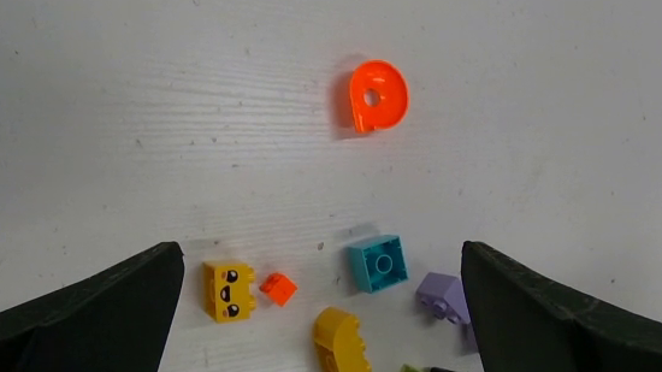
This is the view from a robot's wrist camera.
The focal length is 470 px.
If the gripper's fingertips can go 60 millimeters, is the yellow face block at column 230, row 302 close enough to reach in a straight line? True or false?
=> false
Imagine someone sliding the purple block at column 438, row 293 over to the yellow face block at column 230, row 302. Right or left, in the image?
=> left
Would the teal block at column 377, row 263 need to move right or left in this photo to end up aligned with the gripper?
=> left
